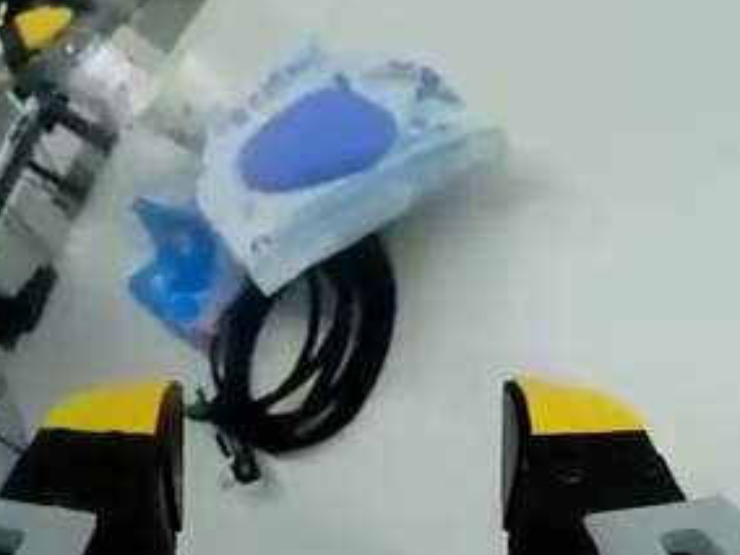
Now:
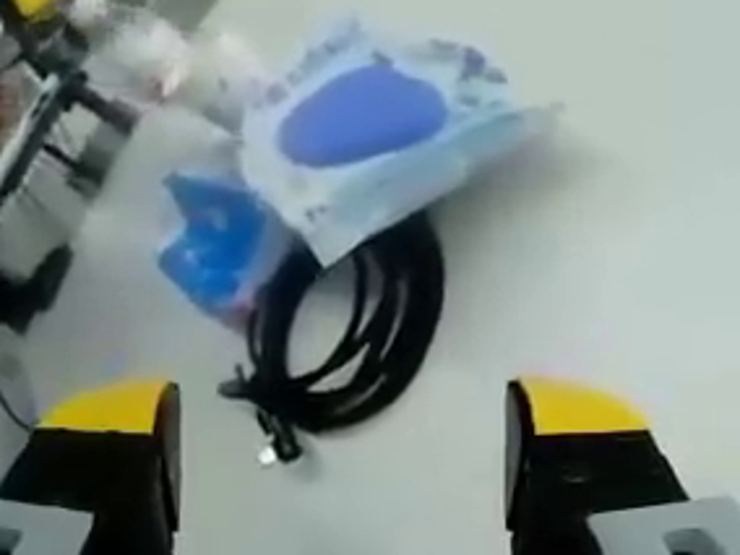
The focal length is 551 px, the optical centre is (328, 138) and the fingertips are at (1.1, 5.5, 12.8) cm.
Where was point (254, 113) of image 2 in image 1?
[216, 137]
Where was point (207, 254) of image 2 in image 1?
[173, 278]
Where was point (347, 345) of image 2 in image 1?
[302, 368]
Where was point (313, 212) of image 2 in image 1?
[258, 242]
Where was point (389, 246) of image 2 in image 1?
[342, 268]
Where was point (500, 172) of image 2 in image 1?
[450, 195]
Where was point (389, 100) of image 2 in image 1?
[344, 123]
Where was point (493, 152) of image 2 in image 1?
[438, 179]
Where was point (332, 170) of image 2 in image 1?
[284, 196]
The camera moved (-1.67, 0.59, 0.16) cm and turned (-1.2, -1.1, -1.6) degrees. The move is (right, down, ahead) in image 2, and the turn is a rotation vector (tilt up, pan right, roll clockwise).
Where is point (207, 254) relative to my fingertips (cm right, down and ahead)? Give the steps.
Match in image 1: (173, 278)
Lens distortion: too large to triangulate
Estimated depth ~ 32.4 cm
Right of the camera ~ -7.4 cm
Down from the camera ~ 7.0 cm
Offset = (right, down, depth) - fingertips = (-7.4, 7.0, 32.4) - (1.1, 5.5, 12.8) = (-8.5, 1.5, 19.6) cm
Between the fingers? no
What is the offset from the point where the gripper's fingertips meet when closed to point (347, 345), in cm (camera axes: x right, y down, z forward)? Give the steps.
Match in image 1: (302, 368)
Lens distortion: too large to triangulate
Estimated depth ~ 21.2 cm
Right of the camera ~ 0.8 cm
Down from the camera ~ 8.4 cm
Offset = (right, down, depth) - fingertips = (0.8, 8.4, 21.2) - (1.1, 5.5, 12.8) = (-0.3, 2.9, 8.4) cm
Between the fingers? no
